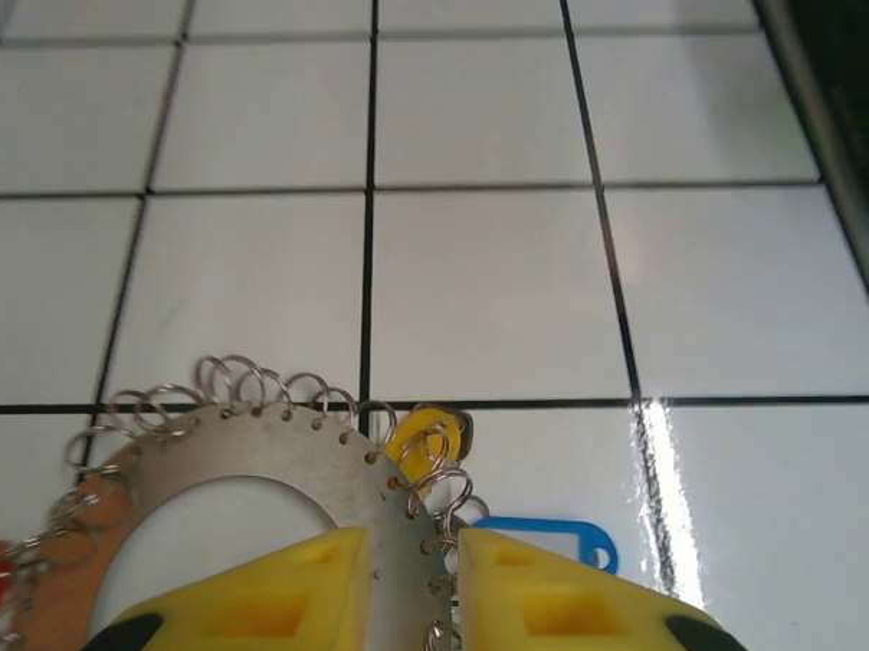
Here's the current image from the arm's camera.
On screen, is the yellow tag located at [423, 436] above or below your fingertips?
above
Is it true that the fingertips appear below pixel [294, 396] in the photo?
yes
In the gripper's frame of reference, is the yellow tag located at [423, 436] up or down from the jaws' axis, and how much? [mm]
down: 44
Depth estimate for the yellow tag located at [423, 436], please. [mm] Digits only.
200
